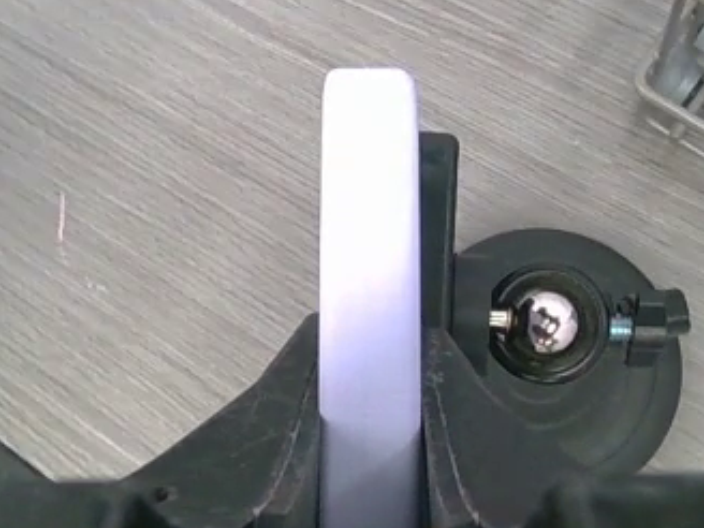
Operator: Give me the range from the camera to the spot at pixel x=110, y=441. Tell me briefly.
Robot: 15.0 in, roughly.
Operator: I'd like the distance from the camera to the spot at pixel x=106, y=402. Tell me briefly.
Robot: I'd estimate 15.1 in.
Operator: Tell me the distance from the viewpoint to the spot at pixel x=432, y=22. Tell me briefly.
Robot: 15.1 in from the camera.
Operator: Guess how far the spot at pixel x=580, y=99 is from the lens. Tell me briefly.
Robot: It's about 14.3 in away.
Operator: Estimate how far from the lens the spot at pixel x=310, y=423 is. Tell me briefly.
Robot: Estimated at 3.9 in.
